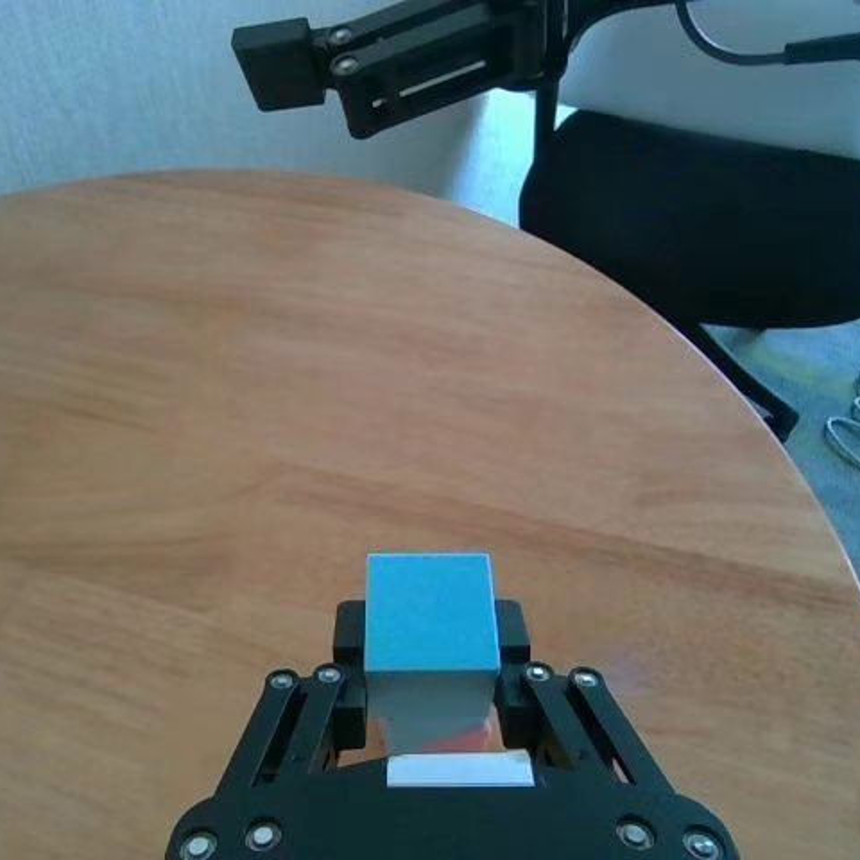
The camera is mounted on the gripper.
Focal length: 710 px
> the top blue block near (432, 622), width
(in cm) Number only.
2.9
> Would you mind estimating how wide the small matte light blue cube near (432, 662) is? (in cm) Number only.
3.0
